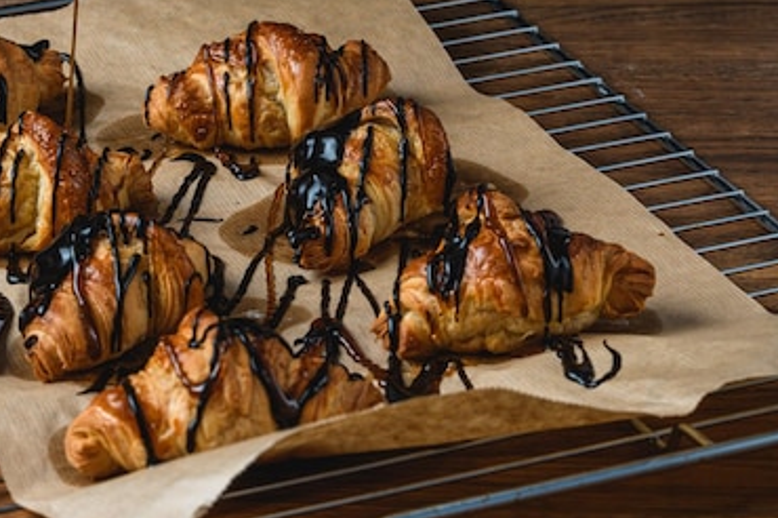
Depth to the croissant located at 211,396, please.
A. 1.11 m B. 0.52 m
A.

Depth to point 87,257, please.
A. 1.80 m B. 0.82 m C. 1.22 m
C.

Depth to point 158,321, please.
A. 0.67 m B. 2.20 m C. 1.21 m D. 0.37 m
C.

Depth to point 211,396, please.
A. 1.85 m B. 1.11 m
B.

Depth to point 179,28, please.
A. 0.95 m B. 1.51 m
B.

How far off is the croissant located at 211,396 from point 179,28?
A. 0.64 m B. 0.29 m C. 0.43 m
C.

